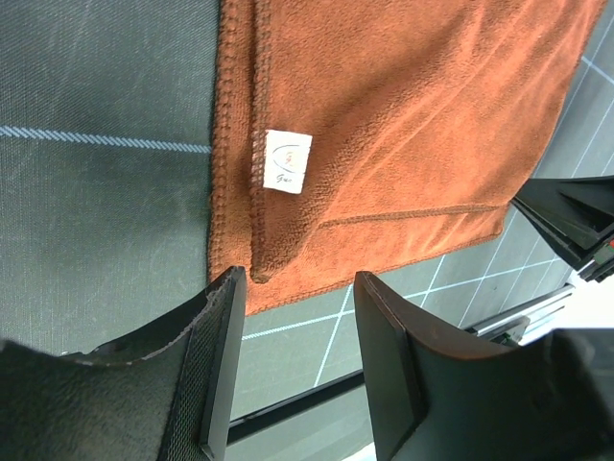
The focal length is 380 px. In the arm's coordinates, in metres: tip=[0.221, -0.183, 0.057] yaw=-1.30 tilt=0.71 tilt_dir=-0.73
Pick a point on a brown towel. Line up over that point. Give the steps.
Brown towel: at (427, 103)
Going straight down, the gripper lands at: (284, 266)
Offset right in the image ≈ 0.094 m
Offset up in the image ≈ 0.053 m
Image right, in the arm's axes = (cos(yaw), sin(yaw)) = (cos(-1.30), sin(-1.30)) = (0.267, -0.964)
Image up, in the arm's axes = (-sin(yaw), cos(yaw)) = (0.964, 0.267)
Move = offset right × image right + offset up × image up = 0.094 × (0.267, -0.964) + 0.053 × (0.964, 0.267) = (0.076, -0.076) m
Goal = tip + move = (0.221, -0.183) + (0.076, -0.076) = (0.297, -0.259) m
Length of the move = √(0.076² + (-0.076)²) = 0.107 m
Lined up before moving (within 0.02 m)? 0.107 ≥ 0.02, so no
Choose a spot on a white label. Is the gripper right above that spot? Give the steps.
White label: at (286, 154)
Going straight down, the gripper lands at: (284, 266)
Offset right in the image ≈ 0.014 m
Offset up in the image ≈ 0.040 m
Image right, in the arm's axes = (cos(yaw), sin(yaw)) = (cos(-1.30), sin(-1.30)) = (0.267, -0.964)
Image up, in the arm's axes = (-sin(yaw), cos(yaw)) = (0.964, 0.267)
Move = offset right × image right + offset up × image up = 0.014 × (0.267, -0.964) + 0.040 × (0.964, 0.267) = (0.042, -0.003) m
Goal = tip + move = (0.221, -0.183) + (0.042, -0.003) = (0.263, -0.186) m
Length of the move = √(0.042² + (-0.003)²) = 0.042 m
Lined up (within 0.02 m)? 0.042 ≥ 0.02, so no
